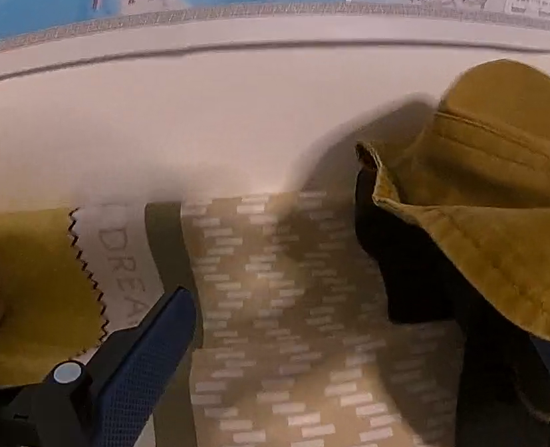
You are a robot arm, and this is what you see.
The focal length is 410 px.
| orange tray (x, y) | orange tray not visible |
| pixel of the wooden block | wooden block not visible |
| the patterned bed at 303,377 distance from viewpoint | 20.0 centimeters |
